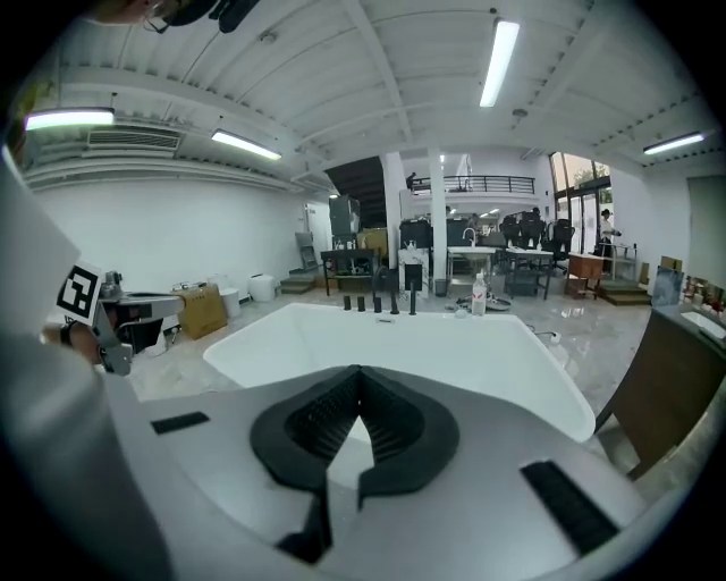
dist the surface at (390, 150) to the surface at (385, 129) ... 39 cm
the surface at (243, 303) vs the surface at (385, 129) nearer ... the surface at (385, 129)
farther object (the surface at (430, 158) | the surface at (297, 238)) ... the surface at (297, 238)
